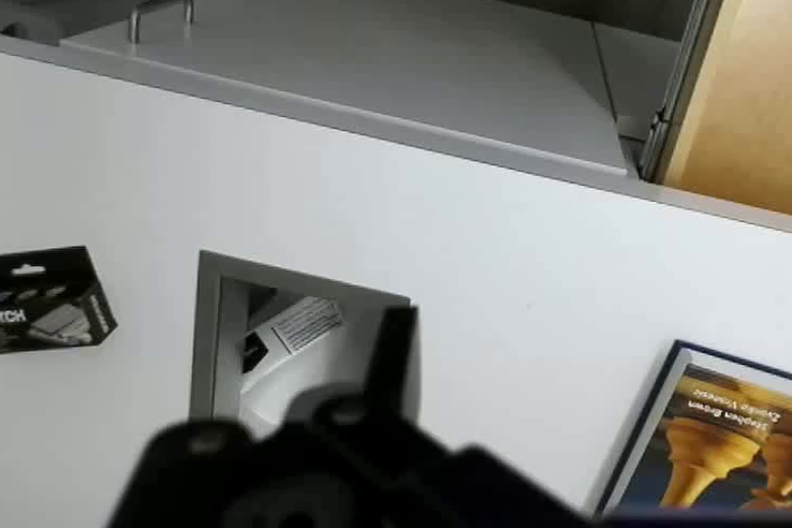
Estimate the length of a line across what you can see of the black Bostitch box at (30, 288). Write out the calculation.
Real size: about 7.5 cm
Opposite edges: (27, 252), (37, 348)
Size in the image = sqrt((37 - 27)^2 + (348 - 252)^2) = 97 px
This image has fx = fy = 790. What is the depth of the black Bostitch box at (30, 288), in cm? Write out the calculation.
Distance from the camera = focal length * real size / size in the image = 790 * 7.5 / 97 = 61.1 cm
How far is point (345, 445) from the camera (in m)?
0.107
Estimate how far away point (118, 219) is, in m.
0.587
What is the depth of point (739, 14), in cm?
63.9
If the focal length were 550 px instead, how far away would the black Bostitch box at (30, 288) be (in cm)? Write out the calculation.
Distance from the camera = focal length * real size / size in the image = 550 * 7.5 / 97 = 42.5 cm
